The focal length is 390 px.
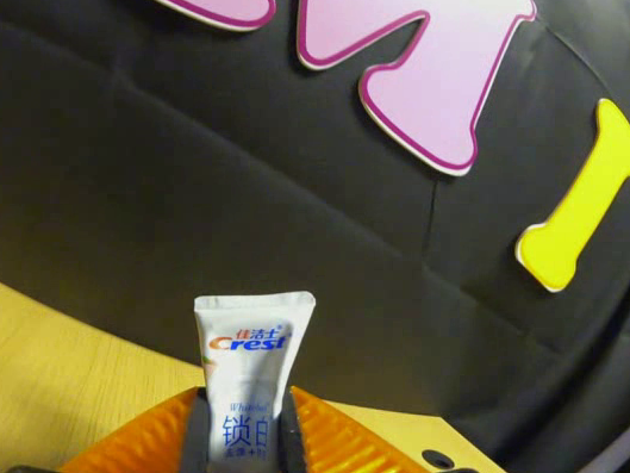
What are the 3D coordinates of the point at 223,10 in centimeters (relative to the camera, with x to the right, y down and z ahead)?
(-6.0, -18.9, 22.8)

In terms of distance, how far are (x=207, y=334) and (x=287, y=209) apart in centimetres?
20.8

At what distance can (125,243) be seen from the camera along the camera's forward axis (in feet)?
0.947

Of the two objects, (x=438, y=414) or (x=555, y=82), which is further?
(x=438, y=414)

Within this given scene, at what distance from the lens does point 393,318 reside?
39.9cm

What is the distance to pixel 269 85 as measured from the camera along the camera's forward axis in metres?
0.265

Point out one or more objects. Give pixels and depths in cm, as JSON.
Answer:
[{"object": "toothpaste", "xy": [250, 403], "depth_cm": 12.0}]

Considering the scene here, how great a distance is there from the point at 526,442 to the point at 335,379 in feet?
1.987

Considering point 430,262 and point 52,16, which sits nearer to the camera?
point 52,16

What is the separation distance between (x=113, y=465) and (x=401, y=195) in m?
0.316

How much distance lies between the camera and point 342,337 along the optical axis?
39.0cm

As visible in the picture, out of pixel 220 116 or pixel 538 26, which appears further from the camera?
pixel 538 26

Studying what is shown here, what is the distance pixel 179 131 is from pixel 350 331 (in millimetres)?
278

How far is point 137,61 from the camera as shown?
228 mm

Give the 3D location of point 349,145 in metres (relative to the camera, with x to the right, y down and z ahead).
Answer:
(0.030, -0.084, 0.304)

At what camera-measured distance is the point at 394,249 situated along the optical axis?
36.1cm

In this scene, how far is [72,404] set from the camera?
219 millimetres

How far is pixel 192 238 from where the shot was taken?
301mm
